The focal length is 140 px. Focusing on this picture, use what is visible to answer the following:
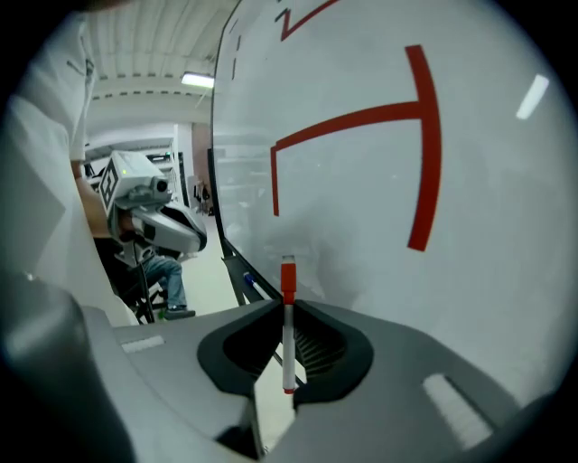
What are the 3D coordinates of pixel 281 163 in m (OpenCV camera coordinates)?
(-0.009, -0.071, 0.135)

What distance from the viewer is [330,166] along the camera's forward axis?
3.66 inches

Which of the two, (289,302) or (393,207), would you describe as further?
(289,302)

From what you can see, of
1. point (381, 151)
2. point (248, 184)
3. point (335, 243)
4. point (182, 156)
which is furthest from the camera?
point (182, 156)

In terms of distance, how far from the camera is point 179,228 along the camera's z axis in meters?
0.14

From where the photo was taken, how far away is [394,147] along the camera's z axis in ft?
0.19

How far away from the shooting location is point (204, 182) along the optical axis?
14.013 ft

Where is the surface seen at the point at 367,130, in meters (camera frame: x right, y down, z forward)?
(0.047, -0.061, 0.065)

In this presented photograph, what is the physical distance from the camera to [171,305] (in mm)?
820

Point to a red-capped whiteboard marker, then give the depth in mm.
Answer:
[287, 316], 104 mm

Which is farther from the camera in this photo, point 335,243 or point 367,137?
point 335,243

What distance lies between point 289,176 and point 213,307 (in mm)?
1349

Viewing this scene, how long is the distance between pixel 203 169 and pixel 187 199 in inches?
47.66

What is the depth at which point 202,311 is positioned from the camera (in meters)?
0.97

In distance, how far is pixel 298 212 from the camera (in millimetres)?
132

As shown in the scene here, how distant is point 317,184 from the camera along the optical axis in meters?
0.11

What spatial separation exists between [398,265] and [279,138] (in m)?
0.15

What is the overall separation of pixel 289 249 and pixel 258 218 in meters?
0.08
